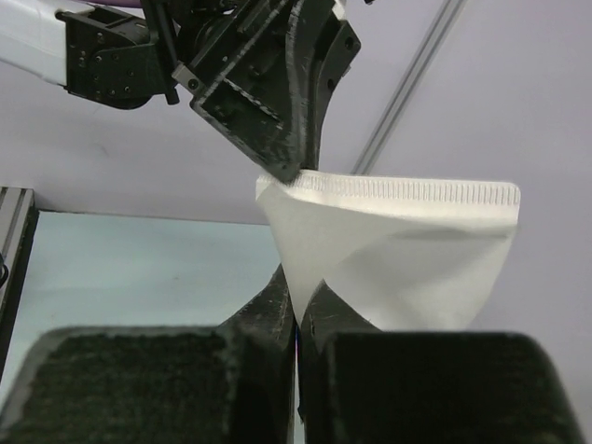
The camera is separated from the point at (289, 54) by 7.4 inches.
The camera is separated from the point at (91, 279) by 24.7 inches.
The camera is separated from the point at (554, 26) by 22.9 inches.
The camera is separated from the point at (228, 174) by 33.8 inches.
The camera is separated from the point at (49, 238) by 26.0 inches.
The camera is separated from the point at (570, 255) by 21.2 inches.
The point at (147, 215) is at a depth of 33.8 inches.
